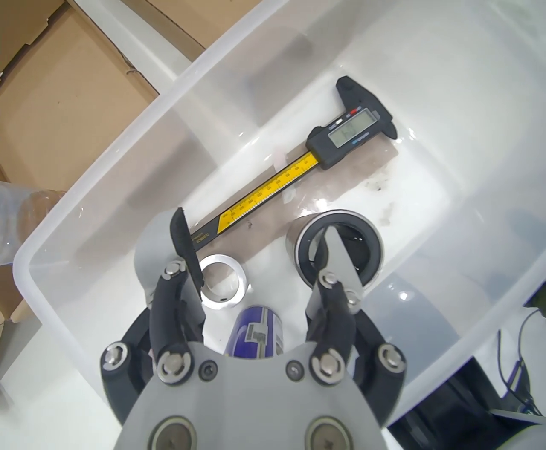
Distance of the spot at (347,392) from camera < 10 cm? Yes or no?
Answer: Yes.
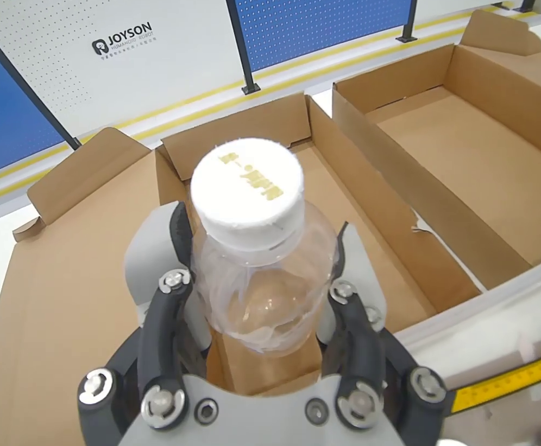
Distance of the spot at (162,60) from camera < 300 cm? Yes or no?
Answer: Yes.
